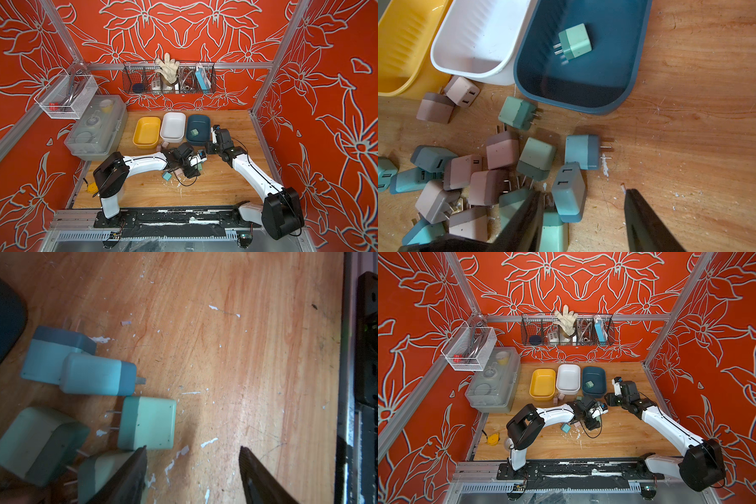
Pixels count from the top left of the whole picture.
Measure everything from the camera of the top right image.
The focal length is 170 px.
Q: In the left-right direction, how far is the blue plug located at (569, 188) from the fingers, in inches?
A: Estimate: 0.6 inches to the left.
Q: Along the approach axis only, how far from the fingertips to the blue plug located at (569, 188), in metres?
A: It's 0.063 metres.
